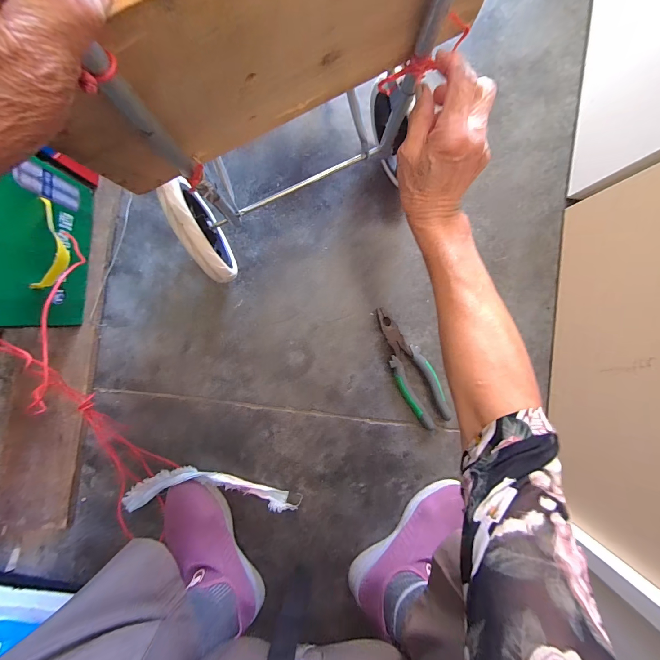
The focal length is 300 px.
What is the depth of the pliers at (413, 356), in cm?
47.7
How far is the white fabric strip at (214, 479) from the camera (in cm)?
47.1
